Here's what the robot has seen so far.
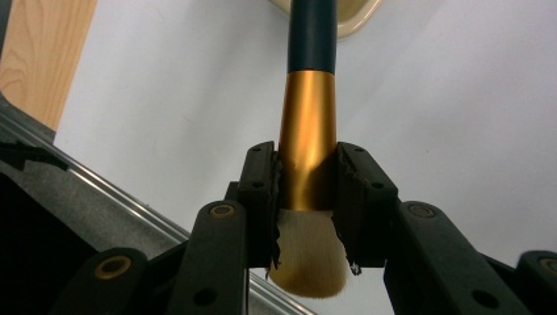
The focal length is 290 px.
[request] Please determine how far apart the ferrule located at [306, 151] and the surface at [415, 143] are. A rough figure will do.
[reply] 194 mm
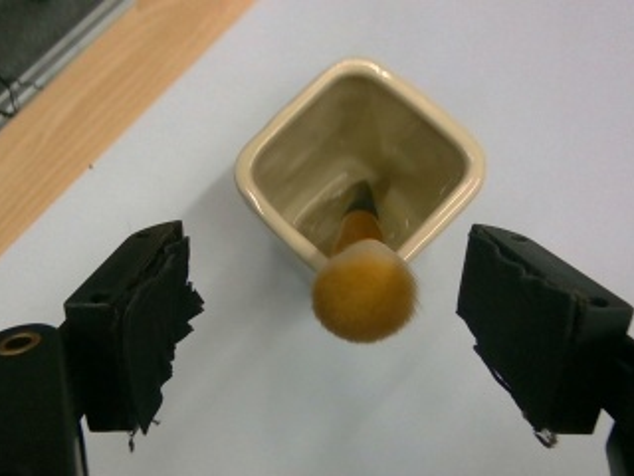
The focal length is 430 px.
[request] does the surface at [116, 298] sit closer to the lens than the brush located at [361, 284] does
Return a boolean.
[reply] True
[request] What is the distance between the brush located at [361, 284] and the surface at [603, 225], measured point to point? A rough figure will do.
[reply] 225 mm
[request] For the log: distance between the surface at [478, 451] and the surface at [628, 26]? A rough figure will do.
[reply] 288 mm
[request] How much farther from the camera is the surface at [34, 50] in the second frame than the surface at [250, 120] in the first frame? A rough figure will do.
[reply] 831 mm
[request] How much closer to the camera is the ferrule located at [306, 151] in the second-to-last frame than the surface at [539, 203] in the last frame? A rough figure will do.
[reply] 178 mm
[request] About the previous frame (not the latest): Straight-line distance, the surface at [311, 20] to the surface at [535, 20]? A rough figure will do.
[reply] 218 mm
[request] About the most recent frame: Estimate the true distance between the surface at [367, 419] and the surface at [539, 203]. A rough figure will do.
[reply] 168 mm
